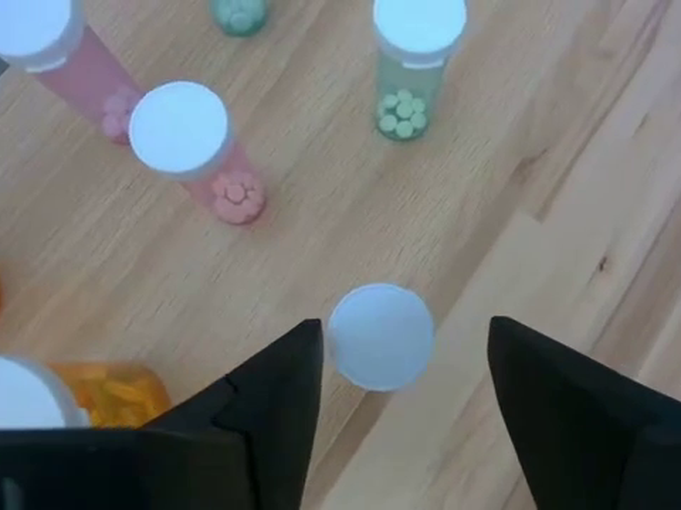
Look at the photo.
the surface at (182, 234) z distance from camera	7.1 inches
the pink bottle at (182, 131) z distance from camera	4.8 inches
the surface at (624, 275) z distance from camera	12.4 inches
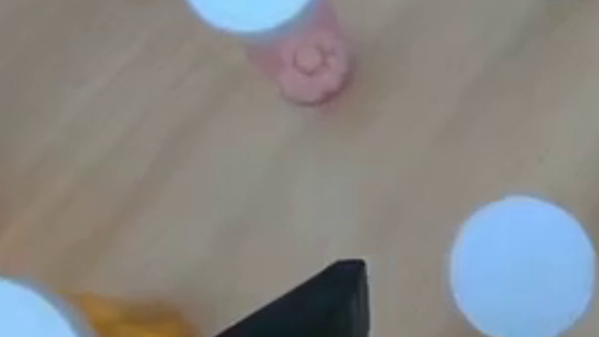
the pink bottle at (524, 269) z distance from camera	4.9 inches
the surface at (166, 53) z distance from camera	8.3 inches
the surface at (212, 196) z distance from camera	8.0 inches
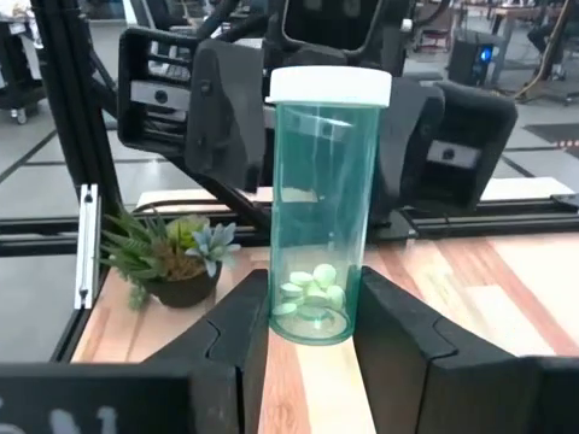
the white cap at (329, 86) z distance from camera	3.3 inches
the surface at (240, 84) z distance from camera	6.1 inches
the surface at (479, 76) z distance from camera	175.0 inches
